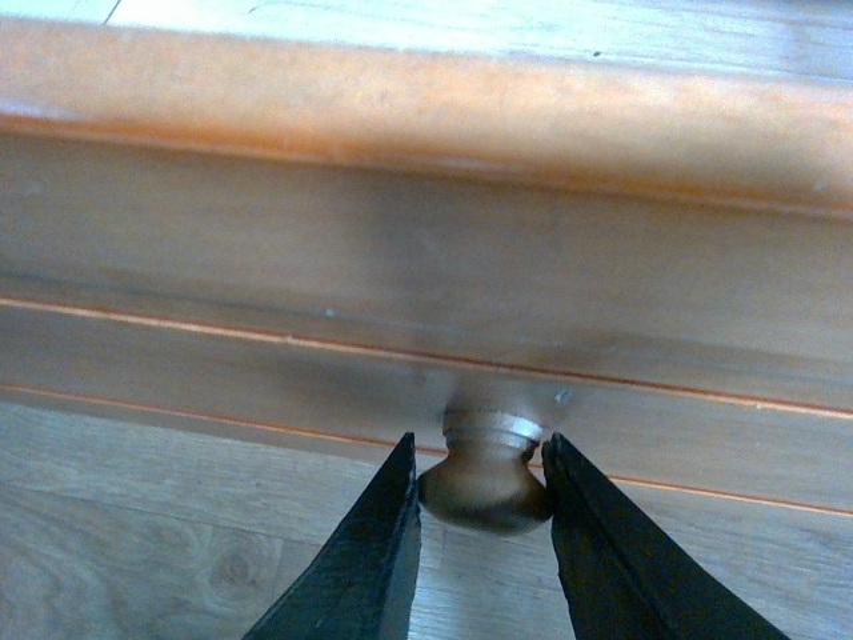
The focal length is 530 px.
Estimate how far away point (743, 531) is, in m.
0.384
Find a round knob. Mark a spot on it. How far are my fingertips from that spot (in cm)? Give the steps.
Where the fingertips would meet: at (468, 446), depth ~ 10.0 cm
Round knob: at (484, 487), depth ~ 8.5 cm
Forward = object depth - fingertip depth = 8.5 - 10.0 = -1.5 cm
Right of the fingertips ~ 0.1 cm
Down from the fingertips ~ 0.3 cm
Distance = sqrt(forward**2 + right**2 + down**2) = sqrt((-1.5)**2 + 0.1**2 + 0.3**2) = 1.5 cm
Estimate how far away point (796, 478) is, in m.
0.099
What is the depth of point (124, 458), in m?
0.418
